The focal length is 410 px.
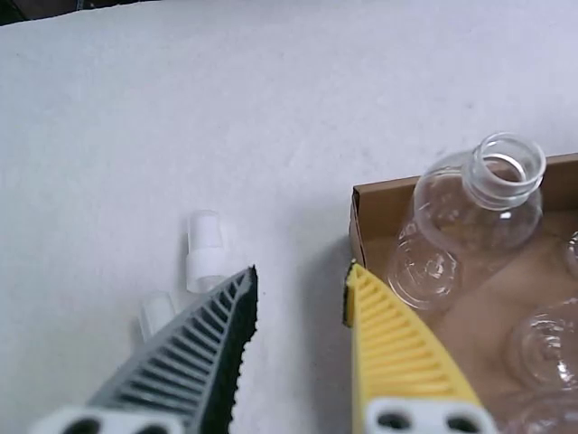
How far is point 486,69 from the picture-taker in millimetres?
288

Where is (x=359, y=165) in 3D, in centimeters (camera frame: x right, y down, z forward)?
(5.1, -3.0, 26.1)

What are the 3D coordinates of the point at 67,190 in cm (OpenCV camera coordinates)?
(-13.6, -1.4, 26.4)

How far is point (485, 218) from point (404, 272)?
2.77 inches

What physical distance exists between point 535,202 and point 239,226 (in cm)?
15.4

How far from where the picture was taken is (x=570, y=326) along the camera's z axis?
0.202 meters

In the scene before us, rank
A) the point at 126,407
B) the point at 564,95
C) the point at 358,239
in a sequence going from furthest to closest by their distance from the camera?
the point at 564,95
the point at 358,239
the point at 126,407

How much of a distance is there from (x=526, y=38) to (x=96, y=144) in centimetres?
31.4

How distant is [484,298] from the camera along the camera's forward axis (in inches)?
8.51

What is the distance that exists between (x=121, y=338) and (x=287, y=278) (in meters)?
0.095

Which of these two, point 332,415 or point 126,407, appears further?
point 332,415

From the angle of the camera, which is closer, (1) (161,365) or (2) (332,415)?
(1) (161,365)

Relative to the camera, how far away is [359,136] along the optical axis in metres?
0.270

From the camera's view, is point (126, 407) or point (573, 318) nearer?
point (126, 407)

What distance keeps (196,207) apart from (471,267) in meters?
0.159

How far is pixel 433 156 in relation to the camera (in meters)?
0.261

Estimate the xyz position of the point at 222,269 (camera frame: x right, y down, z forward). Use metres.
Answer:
(-0.032, 0.032, 0.229)

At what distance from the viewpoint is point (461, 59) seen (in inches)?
11.55

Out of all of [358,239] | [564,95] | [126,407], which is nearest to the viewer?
[126,407]

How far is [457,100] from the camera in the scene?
10.94 inches

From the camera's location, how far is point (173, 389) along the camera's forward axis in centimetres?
8.4

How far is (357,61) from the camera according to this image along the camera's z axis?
11.77 inches

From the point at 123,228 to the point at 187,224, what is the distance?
39 millimetres
